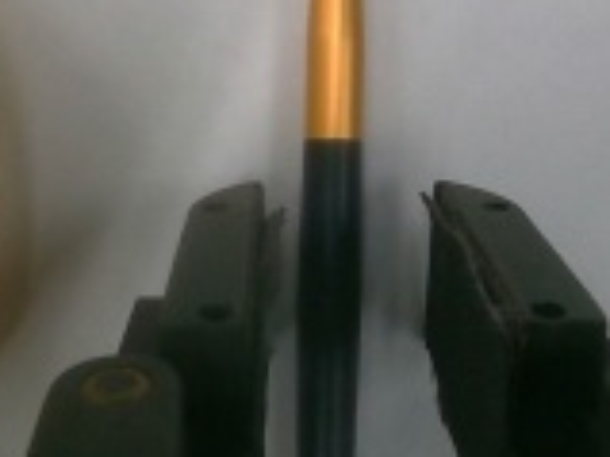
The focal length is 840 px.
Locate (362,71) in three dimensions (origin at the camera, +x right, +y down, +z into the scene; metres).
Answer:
(0.007, -0.020, 0.106)

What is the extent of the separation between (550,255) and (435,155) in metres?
0.033

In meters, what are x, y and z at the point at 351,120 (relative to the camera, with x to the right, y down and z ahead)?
(0.006, -0.013, 0.104)

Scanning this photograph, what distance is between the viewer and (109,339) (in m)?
0.109

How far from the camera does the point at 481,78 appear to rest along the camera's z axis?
11.0cm

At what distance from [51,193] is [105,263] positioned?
11mm

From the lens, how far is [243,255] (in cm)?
7.9

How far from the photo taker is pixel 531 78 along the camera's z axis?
0.110 m

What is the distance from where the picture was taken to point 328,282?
0.319ft

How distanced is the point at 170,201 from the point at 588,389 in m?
0.057

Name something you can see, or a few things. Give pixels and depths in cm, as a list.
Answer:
- pencil [331, 216]: 10.1 cm

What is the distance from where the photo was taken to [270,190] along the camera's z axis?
0.109 metres

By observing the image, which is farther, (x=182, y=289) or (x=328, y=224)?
(x=328, y=224)

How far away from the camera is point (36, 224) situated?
0.349 feet

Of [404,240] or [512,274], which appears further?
[404,240]

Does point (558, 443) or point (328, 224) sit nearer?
point (558, 443)

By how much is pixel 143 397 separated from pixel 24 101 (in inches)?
2.22

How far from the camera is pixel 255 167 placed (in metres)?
0.108
